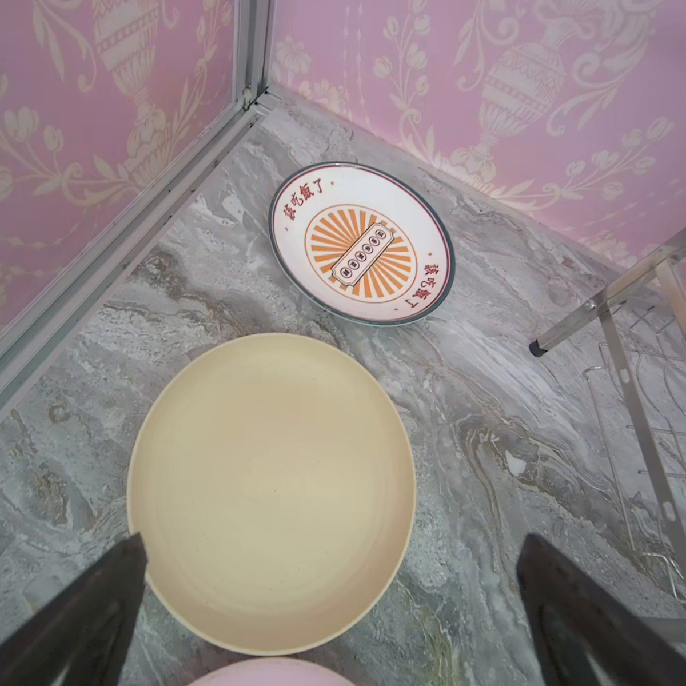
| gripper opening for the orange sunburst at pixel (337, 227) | 0.12 meters |
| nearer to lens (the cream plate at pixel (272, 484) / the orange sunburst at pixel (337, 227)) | the cream plate |
